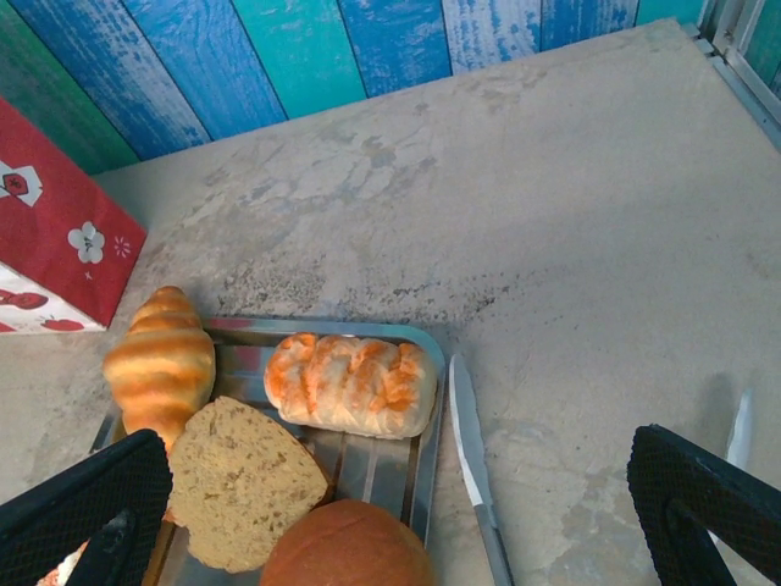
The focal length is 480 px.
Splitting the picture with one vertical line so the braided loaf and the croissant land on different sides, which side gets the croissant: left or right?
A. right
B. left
B
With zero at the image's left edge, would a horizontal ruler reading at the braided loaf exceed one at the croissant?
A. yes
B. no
A
